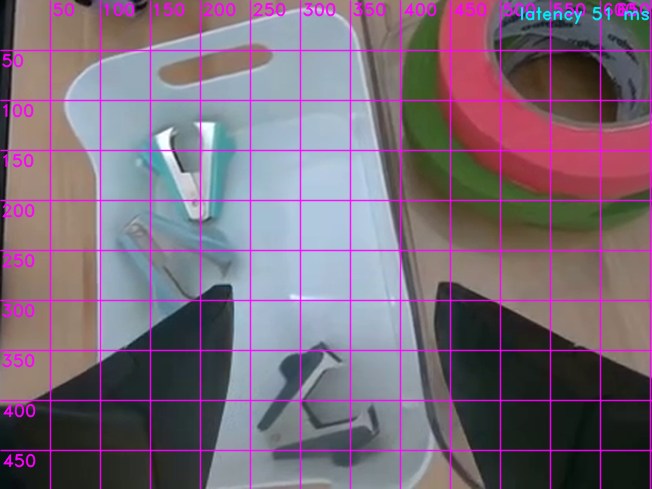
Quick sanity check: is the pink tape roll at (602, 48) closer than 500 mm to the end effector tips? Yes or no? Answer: Yes
